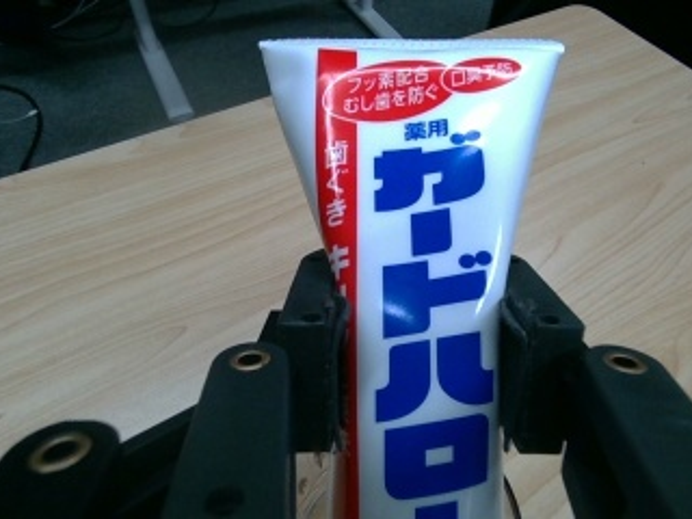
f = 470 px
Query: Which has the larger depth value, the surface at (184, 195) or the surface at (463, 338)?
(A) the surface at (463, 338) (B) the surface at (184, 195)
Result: B
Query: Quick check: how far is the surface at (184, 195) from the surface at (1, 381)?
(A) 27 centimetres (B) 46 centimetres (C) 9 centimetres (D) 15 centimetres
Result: D
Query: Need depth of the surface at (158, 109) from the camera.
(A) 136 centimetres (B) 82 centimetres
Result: A
